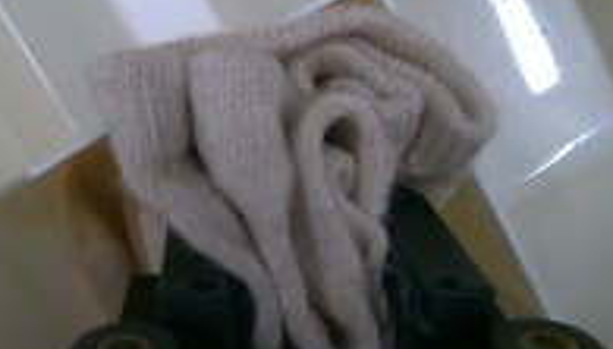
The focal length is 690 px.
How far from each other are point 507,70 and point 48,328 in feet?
0.341

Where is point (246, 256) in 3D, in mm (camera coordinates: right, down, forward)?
(-7, 9, 77)

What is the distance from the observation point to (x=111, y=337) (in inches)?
2.63

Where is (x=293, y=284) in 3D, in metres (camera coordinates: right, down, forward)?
(-0.002, 0.012, 0.077)

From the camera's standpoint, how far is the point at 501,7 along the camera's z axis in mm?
145

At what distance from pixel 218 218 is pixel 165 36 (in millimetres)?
73

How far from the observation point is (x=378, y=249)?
0.080 metres

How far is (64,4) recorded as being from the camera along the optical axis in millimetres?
136

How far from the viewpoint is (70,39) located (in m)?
0.137

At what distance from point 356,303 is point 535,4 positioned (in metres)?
0.093

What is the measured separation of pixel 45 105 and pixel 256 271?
8.3 centimetres

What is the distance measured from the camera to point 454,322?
7.2cm

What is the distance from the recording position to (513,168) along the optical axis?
15.0 centimetres

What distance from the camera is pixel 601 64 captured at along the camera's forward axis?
149 mm

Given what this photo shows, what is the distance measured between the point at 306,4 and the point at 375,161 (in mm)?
65

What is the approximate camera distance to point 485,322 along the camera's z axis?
0.073 m

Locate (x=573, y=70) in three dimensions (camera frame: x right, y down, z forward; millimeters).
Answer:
(55, -21, 149)
